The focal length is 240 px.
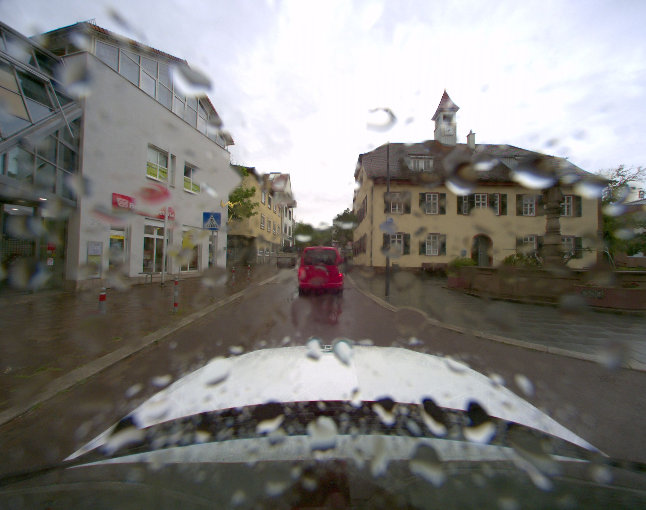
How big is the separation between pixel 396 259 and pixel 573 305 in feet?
38.3

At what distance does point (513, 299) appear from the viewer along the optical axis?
7.44 meters

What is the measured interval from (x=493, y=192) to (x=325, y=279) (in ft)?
54.4

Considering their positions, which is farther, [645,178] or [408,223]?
[645,178]

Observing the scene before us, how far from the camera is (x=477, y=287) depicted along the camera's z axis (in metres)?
9.79

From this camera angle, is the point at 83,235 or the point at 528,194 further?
the point at 528,194

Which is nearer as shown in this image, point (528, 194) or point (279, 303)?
point (279, 303)

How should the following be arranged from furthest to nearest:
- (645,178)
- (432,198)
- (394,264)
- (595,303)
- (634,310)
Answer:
(645,178), (432,198), (394,264), (595,303), (634,310)

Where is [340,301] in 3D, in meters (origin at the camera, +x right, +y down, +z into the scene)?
(0.44, 1.65, 8.34)

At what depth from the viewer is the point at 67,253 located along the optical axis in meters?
8.80

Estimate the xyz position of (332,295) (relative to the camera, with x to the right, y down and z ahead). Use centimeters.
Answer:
(19, 149, 871)

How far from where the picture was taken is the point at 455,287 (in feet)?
33.6

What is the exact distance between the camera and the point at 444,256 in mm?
17971

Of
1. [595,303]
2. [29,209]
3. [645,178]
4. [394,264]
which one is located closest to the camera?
[595,303]

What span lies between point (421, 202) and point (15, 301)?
19927mm

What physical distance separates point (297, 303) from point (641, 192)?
3612cm

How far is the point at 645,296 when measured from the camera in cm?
608

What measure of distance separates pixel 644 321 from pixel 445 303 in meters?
4.41

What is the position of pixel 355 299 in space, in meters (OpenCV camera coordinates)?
(0.94, 1.54, 8.27)

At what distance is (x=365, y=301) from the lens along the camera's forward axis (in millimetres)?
7799

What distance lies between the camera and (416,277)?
17840 millimetres

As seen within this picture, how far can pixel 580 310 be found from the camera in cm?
639

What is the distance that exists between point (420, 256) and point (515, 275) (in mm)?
9938
